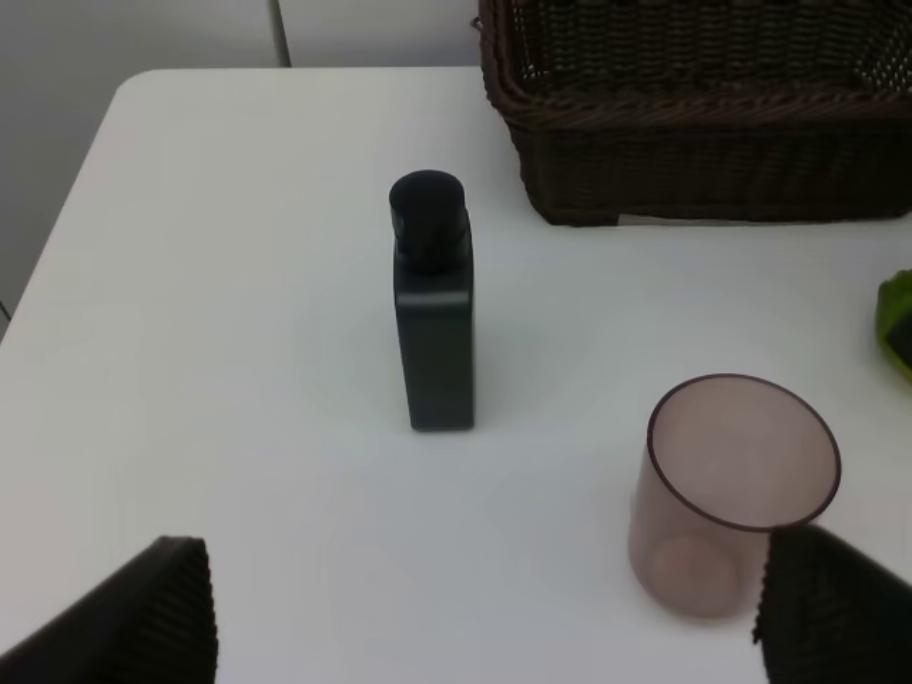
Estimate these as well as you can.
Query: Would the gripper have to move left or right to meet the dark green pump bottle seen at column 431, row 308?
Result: Left, judging by the image.
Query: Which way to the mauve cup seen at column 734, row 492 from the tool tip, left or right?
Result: Going by the photo, right.
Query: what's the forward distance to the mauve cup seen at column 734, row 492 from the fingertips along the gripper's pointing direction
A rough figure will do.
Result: Around 208 millimetres to go.
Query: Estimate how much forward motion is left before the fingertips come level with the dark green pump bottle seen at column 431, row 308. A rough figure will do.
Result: Looks like 229 millimetres.
